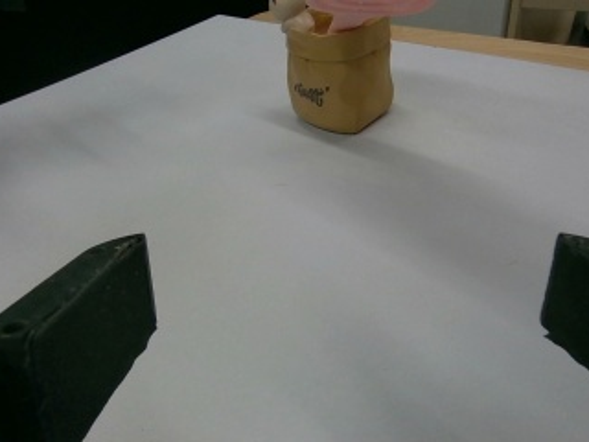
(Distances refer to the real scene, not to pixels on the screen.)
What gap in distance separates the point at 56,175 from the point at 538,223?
0.371 metres

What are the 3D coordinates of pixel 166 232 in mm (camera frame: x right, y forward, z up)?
(-84, 266, -8)

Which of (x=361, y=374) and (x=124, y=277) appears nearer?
(x=124, y=277)

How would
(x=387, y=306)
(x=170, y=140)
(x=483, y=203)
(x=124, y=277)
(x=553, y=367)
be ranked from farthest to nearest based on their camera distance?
1. (x=170, y=140)
2. (x=483, y=203)
3. (x=387, y=306)
4. (x=553, y=367)
5. (x=124, y=277)

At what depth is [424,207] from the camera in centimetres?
23.5

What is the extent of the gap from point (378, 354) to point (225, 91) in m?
0.335

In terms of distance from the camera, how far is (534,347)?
0.525 feet

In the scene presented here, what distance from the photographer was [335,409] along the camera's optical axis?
0.159 m

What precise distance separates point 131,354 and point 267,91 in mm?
356

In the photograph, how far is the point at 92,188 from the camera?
1.068 ft

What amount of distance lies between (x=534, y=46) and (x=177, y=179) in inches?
15.14

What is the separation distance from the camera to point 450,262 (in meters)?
0.201

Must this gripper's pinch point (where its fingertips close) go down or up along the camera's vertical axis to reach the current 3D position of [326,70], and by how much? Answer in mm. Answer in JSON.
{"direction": "up", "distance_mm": 112}

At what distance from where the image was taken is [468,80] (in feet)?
1.118

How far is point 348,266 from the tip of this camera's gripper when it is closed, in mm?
104

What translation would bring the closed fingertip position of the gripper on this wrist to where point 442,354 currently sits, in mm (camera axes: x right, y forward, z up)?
(49, 54, -50)

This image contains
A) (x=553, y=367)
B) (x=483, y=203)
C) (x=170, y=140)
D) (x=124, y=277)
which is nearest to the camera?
(x=124, y=277)

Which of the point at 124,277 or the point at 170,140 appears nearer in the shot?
the point at 124,277

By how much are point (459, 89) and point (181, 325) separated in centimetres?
28.5

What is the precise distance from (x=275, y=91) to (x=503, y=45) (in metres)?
0.254

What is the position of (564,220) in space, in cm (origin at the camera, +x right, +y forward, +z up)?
(14.4, 20.6, 0.0)

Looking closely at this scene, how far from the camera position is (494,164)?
0.822 feet

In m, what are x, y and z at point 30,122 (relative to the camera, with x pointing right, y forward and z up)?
(-0.298, 0.461, 0.112)

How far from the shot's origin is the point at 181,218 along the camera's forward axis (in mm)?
274

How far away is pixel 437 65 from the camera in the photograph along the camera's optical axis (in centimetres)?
37.5

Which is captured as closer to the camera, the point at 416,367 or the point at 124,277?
the point at 124,277

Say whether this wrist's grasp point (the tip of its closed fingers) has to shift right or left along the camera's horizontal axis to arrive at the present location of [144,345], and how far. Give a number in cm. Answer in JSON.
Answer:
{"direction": "left", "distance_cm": 4.6}
